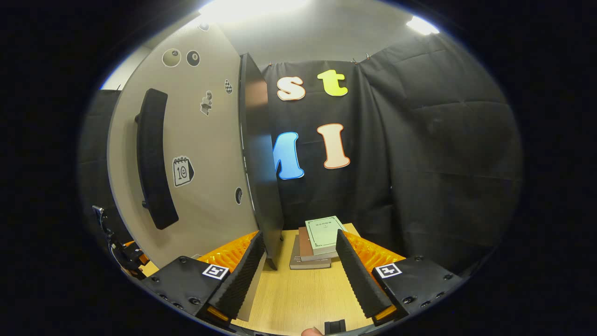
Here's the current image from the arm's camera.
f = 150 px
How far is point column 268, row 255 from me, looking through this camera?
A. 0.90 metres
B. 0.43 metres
B

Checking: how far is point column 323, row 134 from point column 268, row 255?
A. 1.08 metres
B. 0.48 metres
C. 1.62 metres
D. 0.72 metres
D

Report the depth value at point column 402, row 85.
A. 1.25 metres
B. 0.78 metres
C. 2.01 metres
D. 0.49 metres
D

